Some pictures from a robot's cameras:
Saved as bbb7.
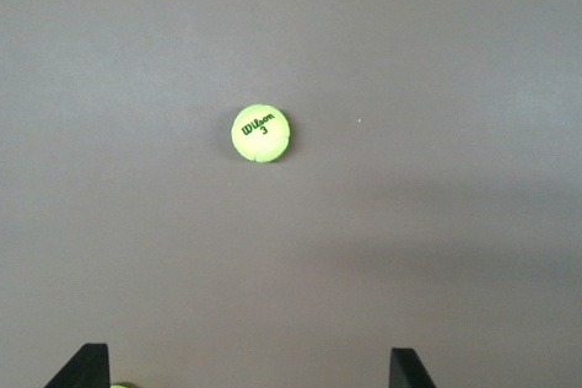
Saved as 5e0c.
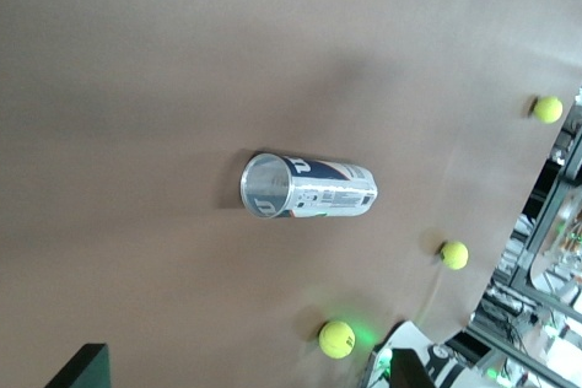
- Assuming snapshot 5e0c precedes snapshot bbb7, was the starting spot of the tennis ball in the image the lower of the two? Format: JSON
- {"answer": "yes"}
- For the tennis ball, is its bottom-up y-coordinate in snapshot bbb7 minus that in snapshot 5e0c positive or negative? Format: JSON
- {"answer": "positive"}
